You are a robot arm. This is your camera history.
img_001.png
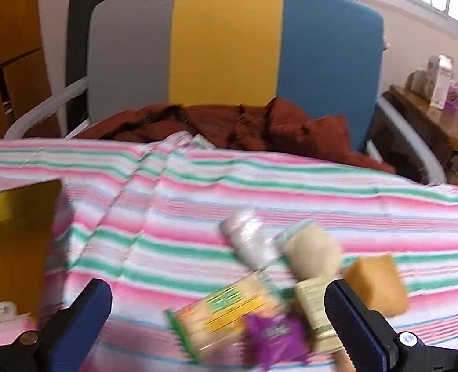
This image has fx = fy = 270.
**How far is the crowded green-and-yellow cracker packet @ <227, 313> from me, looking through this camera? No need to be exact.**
Approximately 222 millimeters.

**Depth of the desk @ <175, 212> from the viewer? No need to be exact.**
The desk @ <175, 212> sits about 342 millimeters away.

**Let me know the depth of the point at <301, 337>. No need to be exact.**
The point at <301, 337> sits about 197 millimeters away.

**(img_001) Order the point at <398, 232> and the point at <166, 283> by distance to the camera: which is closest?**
The point at <166, 283> is the nearer one.

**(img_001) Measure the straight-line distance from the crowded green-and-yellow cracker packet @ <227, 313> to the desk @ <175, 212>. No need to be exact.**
Approximately 159 millimeters.

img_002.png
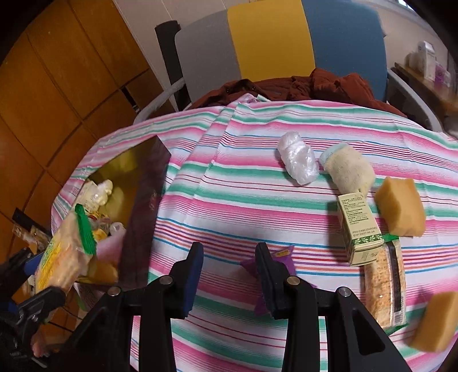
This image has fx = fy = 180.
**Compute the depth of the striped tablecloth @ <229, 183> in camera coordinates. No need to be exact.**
Around 243 millimeters.

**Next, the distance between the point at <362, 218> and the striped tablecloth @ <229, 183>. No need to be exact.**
Roughly 174 millimeters.

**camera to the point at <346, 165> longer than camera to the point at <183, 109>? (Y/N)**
N

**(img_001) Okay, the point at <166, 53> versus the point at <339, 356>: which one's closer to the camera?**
The point at <339, 356> is closer to the camera.

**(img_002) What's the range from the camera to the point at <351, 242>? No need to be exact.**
Looks like 116 millimeters.

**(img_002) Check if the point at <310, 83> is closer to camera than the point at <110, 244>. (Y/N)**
N

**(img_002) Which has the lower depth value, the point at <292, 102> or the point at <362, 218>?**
The point at <362, 218> is closer to the camera.

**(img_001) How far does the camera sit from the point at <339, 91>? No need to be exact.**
838 millimeters or so.

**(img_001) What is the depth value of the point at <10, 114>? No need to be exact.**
I'd estimate 983 millimeters.

